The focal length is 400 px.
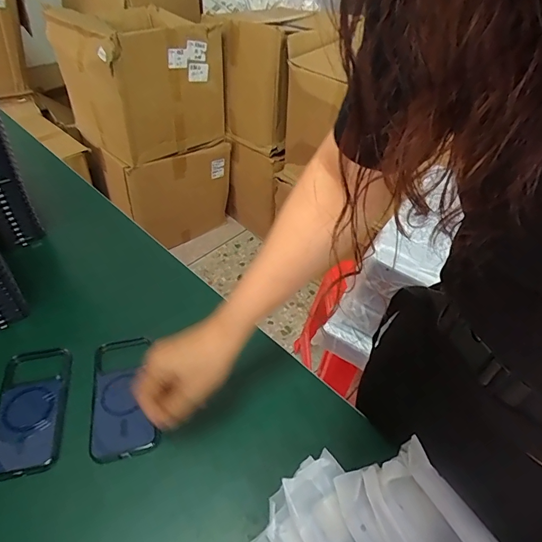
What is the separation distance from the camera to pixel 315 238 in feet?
1.310

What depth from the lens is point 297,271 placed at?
1.327 ft

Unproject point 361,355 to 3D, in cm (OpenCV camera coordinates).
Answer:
(19.2, 17.9, 85.1)

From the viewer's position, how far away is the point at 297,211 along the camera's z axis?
1.316 ft

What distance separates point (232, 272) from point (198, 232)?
0.886 ft

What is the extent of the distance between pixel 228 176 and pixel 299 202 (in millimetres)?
1403

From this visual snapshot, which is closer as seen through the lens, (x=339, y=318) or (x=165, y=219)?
(x=339, y=318)

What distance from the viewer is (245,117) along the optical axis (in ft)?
5.341

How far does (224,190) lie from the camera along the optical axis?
178.2 centimetres

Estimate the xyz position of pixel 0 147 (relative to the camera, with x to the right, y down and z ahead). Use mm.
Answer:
(-391, -179, 581)

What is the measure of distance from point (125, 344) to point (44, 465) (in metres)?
0.163

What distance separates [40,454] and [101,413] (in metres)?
0.071

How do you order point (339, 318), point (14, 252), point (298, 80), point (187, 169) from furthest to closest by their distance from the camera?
point (187, 169) → point (298, 80) → point (339, 318) → point (14, 252)

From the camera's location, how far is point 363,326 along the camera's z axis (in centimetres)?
84.1

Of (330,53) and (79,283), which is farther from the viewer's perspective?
(330,53)

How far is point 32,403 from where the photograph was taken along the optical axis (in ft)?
1.605

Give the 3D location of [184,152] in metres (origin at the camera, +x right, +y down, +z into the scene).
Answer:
(-0.344, -0.475, 1.592)

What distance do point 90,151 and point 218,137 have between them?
507 millimetres

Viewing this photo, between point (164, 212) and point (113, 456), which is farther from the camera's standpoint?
point (164, 212)

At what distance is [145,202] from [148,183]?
84mm

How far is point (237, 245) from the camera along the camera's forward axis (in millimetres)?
1833

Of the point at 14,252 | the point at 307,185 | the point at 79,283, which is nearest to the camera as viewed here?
the point at 307,185

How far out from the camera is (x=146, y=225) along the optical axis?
1.637m
